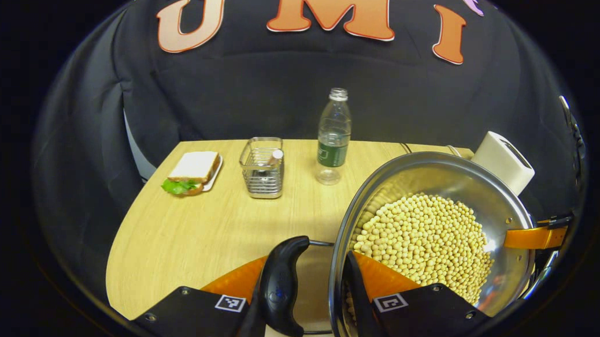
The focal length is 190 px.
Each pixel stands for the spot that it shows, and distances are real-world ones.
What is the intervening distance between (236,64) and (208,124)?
0.247m

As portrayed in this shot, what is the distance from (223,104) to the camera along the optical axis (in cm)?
49.5

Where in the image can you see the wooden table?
(197, 235)

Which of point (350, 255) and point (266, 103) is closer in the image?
point (350, 255)

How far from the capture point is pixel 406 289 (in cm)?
6.7

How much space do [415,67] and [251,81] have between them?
0.477 m

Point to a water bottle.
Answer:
(333,136)

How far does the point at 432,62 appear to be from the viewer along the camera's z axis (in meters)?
0.355

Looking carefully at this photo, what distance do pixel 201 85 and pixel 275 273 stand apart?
56.2 centimetres

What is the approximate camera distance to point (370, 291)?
74 mm

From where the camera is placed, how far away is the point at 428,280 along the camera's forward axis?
0.123m

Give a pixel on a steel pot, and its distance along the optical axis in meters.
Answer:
(433, 173), 0.180 meters

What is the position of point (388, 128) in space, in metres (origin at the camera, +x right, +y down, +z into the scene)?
(0.292, -0.150, 0.553)

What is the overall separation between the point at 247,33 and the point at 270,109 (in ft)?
0.875

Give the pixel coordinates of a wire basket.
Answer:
(263, 169)

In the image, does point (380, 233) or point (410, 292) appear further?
point (380, 233)

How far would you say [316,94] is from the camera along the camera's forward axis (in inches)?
18.84

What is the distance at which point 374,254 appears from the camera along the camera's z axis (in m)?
0.151

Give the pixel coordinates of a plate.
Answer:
(209, 185)

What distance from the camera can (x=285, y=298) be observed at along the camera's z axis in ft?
0.270

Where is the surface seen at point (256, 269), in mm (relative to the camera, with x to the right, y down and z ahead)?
(-31, 79, 109)
